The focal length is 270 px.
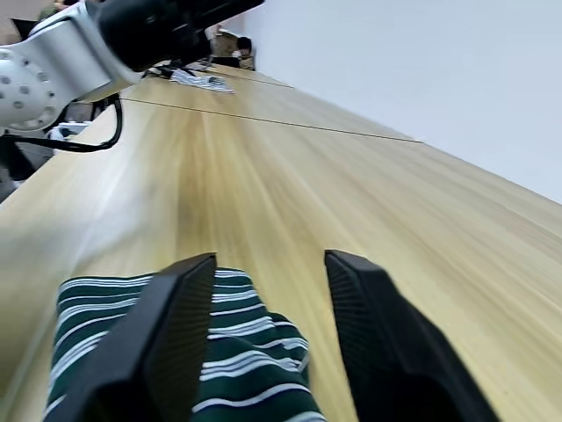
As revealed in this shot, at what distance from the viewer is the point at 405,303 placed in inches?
2.55

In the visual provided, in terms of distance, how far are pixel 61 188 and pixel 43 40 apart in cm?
15.7

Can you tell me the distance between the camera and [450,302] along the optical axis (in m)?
0.26

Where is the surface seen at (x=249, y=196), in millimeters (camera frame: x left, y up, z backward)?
(42, 42, -370)

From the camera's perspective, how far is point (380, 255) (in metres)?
0.31

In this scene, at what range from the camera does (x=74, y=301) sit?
0.562 ft

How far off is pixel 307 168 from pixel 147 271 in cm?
34.5

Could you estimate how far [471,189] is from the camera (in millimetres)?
549

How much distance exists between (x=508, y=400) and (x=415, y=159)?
0.58 meters

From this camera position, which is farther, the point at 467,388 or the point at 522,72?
the point at 522,72

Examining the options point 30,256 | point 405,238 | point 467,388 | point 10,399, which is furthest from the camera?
point 405,238

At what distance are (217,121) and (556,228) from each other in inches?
27.89

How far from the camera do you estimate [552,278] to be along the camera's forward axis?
1.064 feet

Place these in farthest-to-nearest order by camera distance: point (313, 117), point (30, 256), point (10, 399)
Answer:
1. point (313, 117)
2. point (30, 256)
3. point (10, 399)

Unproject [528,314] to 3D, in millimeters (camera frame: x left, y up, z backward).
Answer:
(-249, -88, -265)

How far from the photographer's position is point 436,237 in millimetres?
362

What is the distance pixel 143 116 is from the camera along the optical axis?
575mm

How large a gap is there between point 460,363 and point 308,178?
1.379 ft

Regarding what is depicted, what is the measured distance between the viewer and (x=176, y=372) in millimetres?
66

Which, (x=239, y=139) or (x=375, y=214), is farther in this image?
(x=239, y=139)

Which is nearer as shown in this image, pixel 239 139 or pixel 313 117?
pixel 239 139

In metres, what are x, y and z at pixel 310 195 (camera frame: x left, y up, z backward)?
(-0.046, 0.047, -0.404)

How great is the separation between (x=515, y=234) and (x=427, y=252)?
0.20 meters
